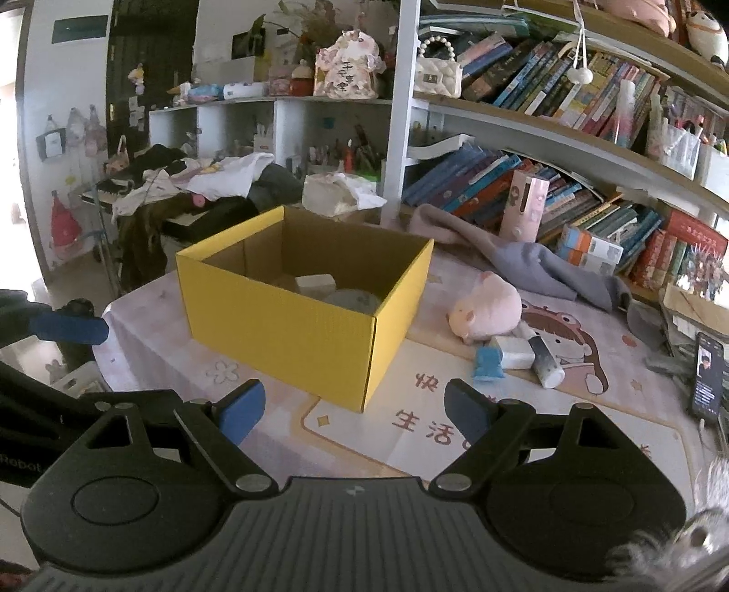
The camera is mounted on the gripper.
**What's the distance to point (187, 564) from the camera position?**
3.4 centimetres

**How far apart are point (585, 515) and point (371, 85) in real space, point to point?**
85.0 centimetres

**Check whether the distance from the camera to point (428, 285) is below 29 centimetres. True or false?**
False

